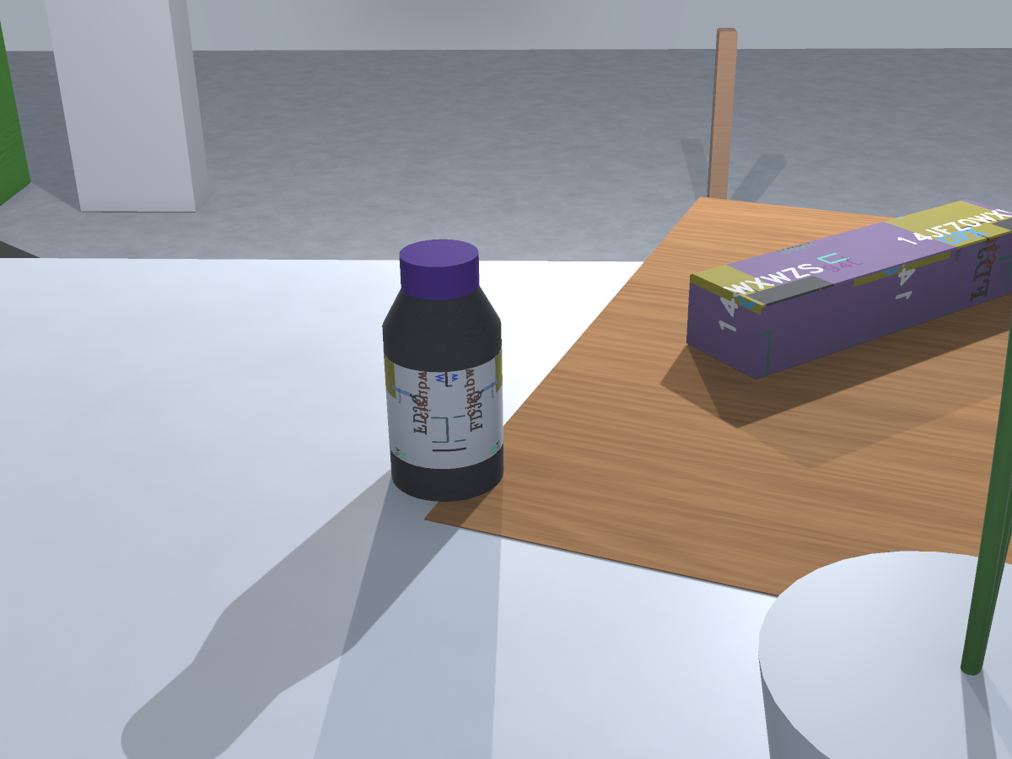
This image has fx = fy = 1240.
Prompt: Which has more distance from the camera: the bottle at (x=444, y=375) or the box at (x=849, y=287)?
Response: The box.

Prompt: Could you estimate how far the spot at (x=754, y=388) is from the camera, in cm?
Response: 57.5 cm.

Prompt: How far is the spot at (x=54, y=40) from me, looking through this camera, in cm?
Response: 296.3 cm.

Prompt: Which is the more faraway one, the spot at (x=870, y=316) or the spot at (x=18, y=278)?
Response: The spot at (x=18, y=278).

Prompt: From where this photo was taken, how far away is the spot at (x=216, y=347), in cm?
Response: 62.6 cm.

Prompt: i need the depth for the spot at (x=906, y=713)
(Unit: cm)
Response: 25.8 cm.

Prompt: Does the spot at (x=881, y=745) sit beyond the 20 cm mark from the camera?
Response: Yes.

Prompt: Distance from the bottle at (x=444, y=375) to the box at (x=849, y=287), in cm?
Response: 23.3 cm.

